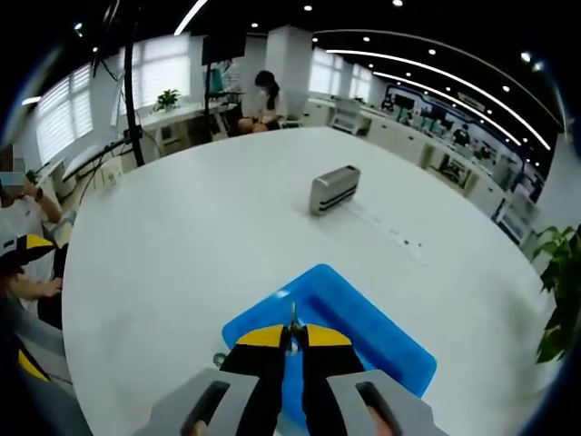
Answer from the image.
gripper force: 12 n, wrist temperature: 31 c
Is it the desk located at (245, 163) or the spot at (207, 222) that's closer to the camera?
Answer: spot at (207, 222)
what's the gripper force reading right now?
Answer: the gripper force is 12 n.
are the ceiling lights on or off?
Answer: the ceiling lights are on.
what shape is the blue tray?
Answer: rectangular with rounded corners
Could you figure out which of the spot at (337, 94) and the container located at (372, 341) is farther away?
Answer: spot at (337, 94)
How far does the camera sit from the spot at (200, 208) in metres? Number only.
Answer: 0.318
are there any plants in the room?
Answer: yes, there are some green leafy plants.
